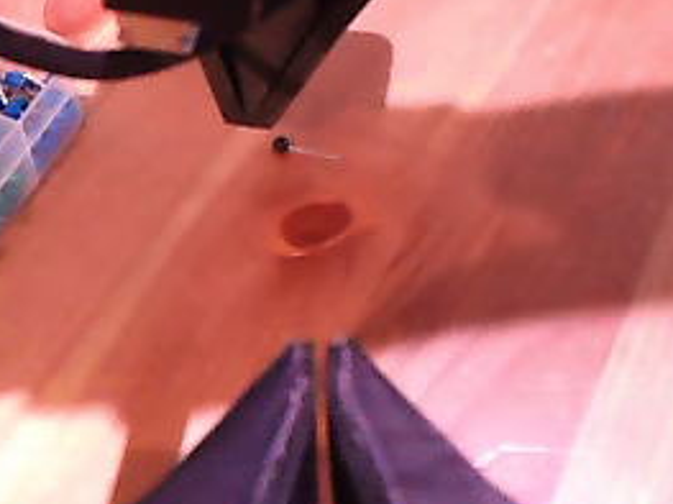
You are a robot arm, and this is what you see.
Input: What distance separates the point at (367, 436) from the camera? Tell me briefly.
Output: It's 107 millimetres away.
Input: Where along the depth axis is the point at (500, 303), counting from the camera? Tell me briefly.
Output: Its depth is about 234 millimetres.
Input: Estimate depth: the point at (216, 1). Tell me briefly.
Output: The camera is 122 millimetres from the point at (216, 1).
Input: Straight-line distance, the point at (216, 1) to the point at (500, 303)? Tell me briefly.
Output: About 126 millimetres.
Input: which is deeper the point at (331, 333) or the point at (359, 469)
Tell me briefly.
Output: The point at (331, 333) is farther.
Input: which one is more distant the point at (264, 418) or the point at (556, 264)
Tell me briefly.
Output: I'd go with the point at (556, 264).
